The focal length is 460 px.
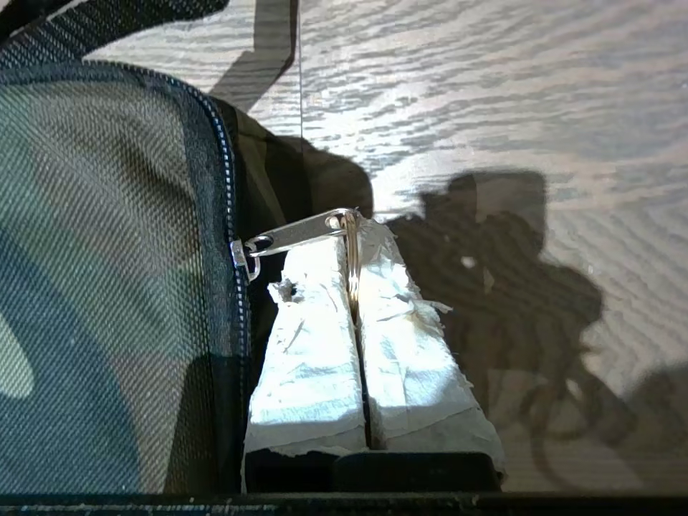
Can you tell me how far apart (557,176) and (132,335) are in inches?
9.04

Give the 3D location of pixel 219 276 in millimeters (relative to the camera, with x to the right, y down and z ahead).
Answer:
(-30, 5, 108)

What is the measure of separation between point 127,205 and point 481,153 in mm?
204

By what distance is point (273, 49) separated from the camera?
0.870 ft

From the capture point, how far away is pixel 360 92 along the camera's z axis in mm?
263

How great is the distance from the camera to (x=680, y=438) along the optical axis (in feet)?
0.860

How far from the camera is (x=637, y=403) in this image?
0.263 meters

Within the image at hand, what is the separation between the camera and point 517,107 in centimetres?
25.5

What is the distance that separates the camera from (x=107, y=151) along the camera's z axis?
10.6 centimetres

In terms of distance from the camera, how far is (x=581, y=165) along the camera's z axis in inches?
10.03

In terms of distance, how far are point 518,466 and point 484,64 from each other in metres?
0.227

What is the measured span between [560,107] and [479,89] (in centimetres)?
4.2

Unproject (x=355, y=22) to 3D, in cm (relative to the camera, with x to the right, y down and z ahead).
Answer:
(0.6, -13.2, 26.0)

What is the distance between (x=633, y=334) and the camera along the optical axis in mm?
260

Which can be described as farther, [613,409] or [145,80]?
[613,409]

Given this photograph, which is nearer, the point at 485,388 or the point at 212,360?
the point at 212,360

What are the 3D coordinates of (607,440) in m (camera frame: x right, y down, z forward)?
(0.145, 0.101, 0.267)

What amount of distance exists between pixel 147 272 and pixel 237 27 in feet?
0.688

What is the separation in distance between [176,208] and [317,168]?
0.170 m

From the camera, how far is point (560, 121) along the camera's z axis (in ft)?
0.832

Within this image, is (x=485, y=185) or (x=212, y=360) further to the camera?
(x=485, y=185)
